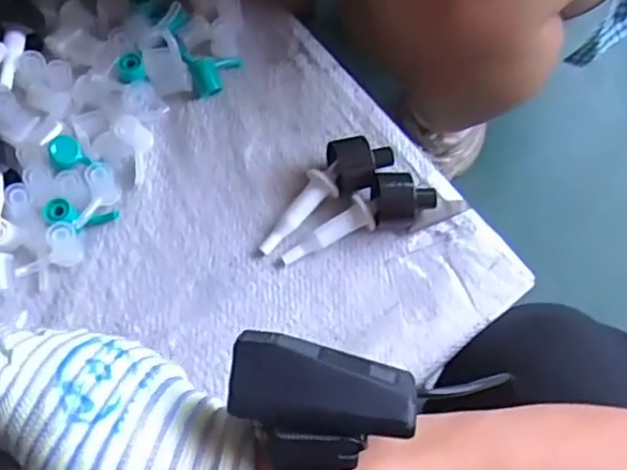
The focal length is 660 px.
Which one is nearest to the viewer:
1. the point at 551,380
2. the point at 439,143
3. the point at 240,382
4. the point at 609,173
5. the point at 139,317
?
the point at 240,382

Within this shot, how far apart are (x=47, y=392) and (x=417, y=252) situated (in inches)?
8.61

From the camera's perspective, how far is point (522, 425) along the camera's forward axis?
283 millimetres

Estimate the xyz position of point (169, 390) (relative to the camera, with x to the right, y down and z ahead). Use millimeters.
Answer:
(-60, 65, 273)

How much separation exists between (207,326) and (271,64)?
6.73 inches

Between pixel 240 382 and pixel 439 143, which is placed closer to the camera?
pixel 240 382

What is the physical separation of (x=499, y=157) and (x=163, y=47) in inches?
31.04

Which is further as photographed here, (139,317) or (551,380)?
(551,380)

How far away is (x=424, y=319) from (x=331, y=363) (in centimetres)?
13.3

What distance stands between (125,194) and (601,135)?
78.5 centimetres

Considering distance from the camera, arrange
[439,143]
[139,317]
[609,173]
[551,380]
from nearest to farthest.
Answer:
[139,317] < [551,380] < [439,143] < [609,173]

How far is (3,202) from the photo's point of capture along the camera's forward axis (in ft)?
1.168

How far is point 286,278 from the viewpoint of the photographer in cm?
37.4

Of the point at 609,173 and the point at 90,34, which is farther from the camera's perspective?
the point at 609,173

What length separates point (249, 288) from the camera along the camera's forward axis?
1.216ft

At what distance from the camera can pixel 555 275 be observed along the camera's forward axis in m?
1.081

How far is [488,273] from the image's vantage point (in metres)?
0.383

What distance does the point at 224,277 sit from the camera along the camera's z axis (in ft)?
1.219

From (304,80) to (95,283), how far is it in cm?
17.7

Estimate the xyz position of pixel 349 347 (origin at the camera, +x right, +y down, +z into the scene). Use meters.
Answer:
(0.020, 0.062, 0.363)

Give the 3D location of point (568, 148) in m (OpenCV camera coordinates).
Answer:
(0.378, -0.128, 0.997)

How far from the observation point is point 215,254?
1.233 ft

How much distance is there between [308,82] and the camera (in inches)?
16.41
